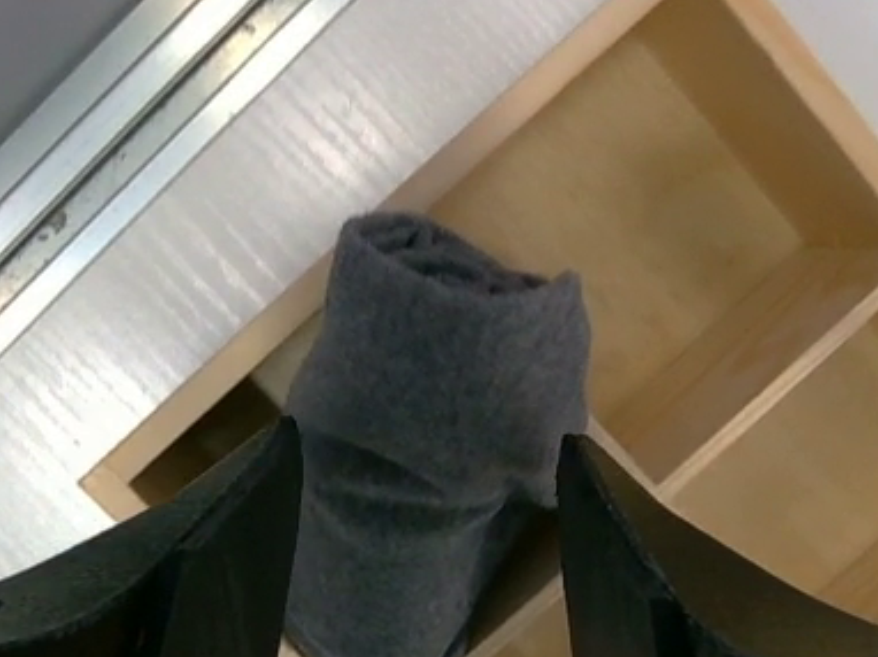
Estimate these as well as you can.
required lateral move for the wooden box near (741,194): right
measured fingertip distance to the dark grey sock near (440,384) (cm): 1.1
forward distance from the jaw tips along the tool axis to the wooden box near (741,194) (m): 0.089
